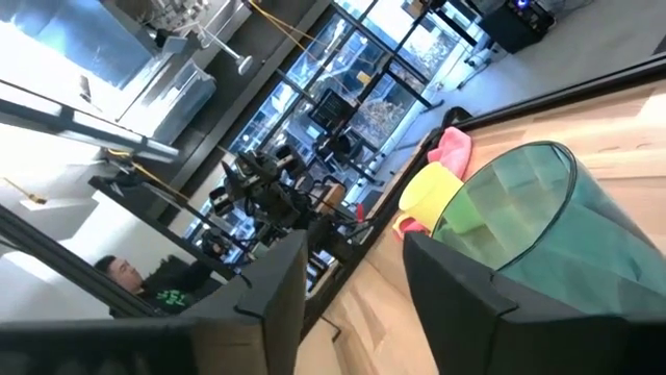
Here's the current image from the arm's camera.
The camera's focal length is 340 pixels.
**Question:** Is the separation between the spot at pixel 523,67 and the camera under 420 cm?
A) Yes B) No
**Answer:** A

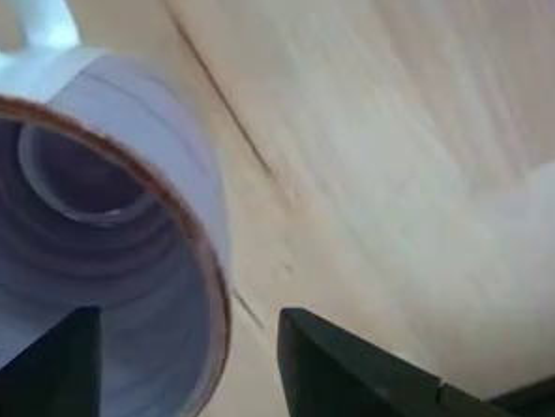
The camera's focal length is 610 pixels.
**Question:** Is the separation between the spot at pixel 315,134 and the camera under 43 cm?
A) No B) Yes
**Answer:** B

